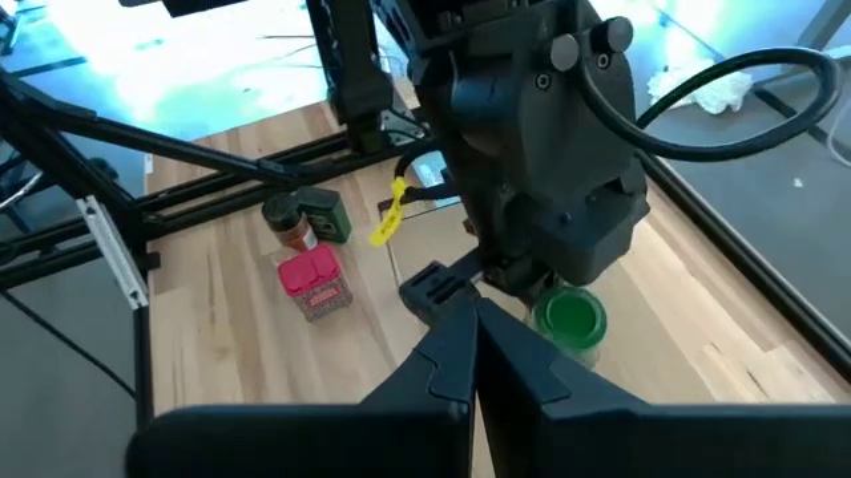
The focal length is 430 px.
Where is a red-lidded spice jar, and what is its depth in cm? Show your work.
Pixel: (314, 284)
Edges: (290, 295), (340, 272)
Size in pixels = sqrt((340 - 290)^2 + (295 - 272)^2) = 55 px
True size: about 6.1 cm
Distance from the camera = focal length * true size / size in pixels = 430 * 6.1 / 55 = 47.7 cm
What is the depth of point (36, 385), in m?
1.22
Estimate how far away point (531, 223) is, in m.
0.25
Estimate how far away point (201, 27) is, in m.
2.47
